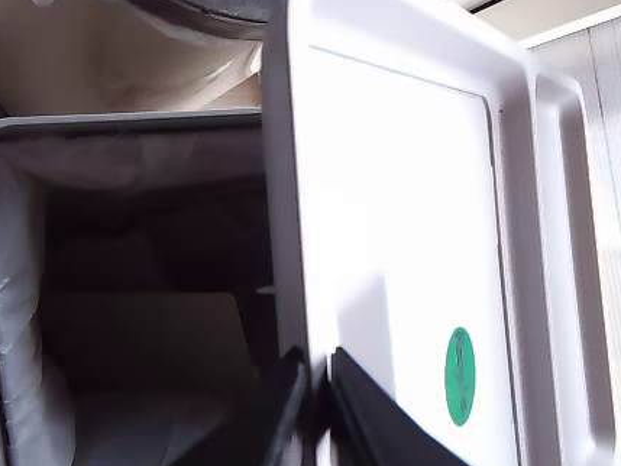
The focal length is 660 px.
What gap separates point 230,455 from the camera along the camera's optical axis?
8.8 centimetres

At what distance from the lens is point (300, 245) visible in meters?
0.117

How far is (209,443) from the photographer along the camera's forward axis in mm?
92

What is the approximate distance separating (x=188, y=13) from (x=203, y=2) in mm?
11

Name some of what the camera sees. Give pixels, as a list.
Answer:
- green sticker (459,376)

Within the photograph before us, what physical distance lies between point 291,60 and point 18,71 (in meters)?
0.726

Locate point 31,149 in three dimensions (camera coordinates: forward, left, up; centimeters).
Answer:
(30.1, 12.8, 3.8)

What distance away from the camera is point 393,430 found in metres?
0.096

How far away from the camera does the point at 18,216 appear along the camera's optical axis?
0.296 m

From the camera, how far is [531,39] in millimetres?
645

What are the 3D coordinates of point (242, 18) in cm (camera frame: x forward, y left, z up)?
(37.4, 3.9, 12.2)

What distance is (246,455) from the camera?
8.8cm

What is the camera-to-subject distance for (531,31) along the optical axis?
25.01 inches

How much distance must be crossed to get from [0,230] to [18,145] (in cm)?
4.0

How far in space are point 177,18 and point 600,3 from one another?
0.378 m
